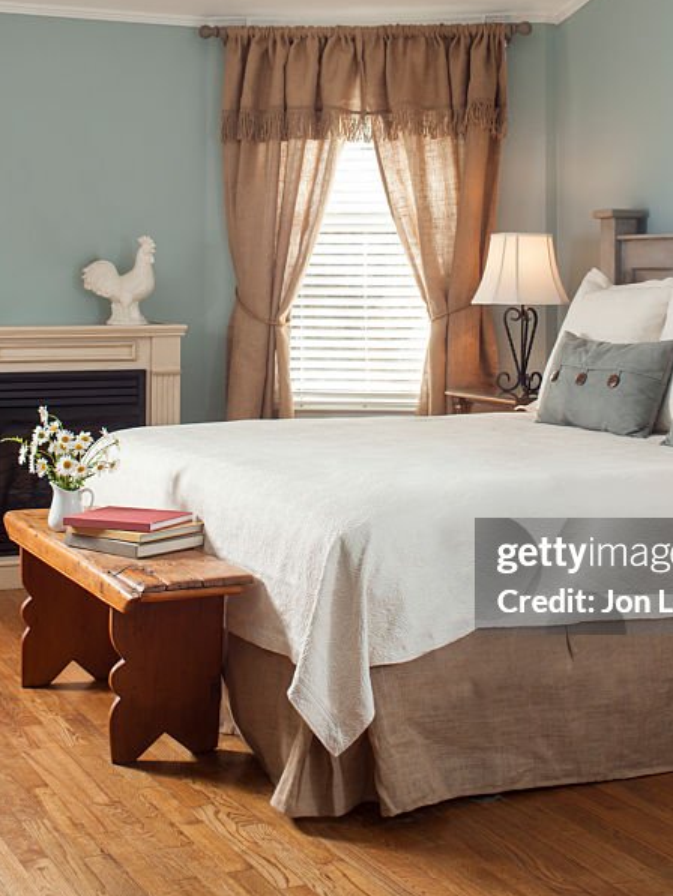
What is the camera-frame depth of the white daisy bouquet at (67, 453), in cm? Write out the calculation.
Opposite edges: (12, 435), (111, 471)
True size across the view ≈ 30.0 cm
Size in the image = √((111 − 12)² + (471 − 435)²) = 105 px
Focal length ≈ 1400 px
Depth = focal length × true size / size in the image = 1400 × 30.0 / 105 = 400.0 cm
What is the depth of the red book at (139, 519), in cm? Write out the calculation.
Opposite edges: (66, 517), (197, 521)
True size across the view ≈ 33.9 cm
Size in the image = √((197 − 66)² + (521 − 517)²) = 131 px
Depth = focal length × true size / size in the image = 1400 × 33.9 / 131 = 362.3 cm
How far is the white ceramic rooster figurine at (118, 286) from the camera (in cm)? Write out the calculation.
Opposite edges: (140, 236), (140, 325)
True size across the view ≈ 37.6 cm
Size in the image = 325 − 236 = 89 px
Depth = focal length × true size / size in the image = 1400 × 37.6 / 89 = 591.5 cm
